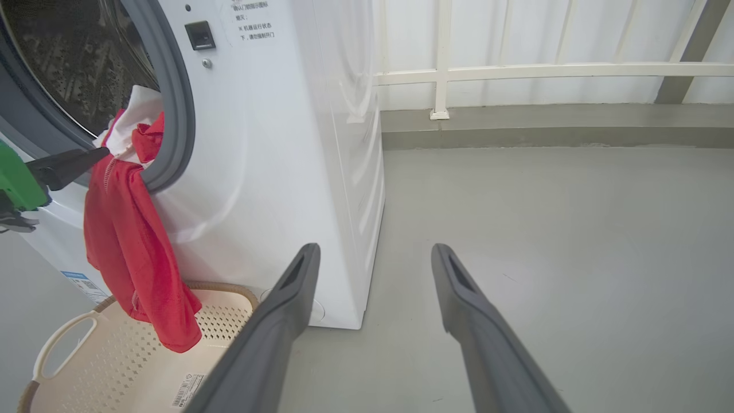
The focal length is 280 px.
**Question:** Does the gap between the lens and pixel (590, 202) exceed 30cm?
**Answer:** Yes

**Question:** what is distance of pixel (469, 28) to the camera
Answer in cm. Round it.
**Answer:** 78cm

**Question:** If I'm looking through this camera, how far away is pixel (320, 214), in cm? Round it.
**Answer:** 30cm

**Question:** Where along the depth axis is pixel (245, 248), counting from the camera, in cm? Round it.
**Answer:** 36cm

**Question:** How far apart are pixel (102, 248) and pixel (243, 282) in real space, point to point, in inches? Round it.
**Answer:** 7in

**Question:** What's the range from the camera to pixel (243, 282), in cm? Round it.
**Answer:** 40cm

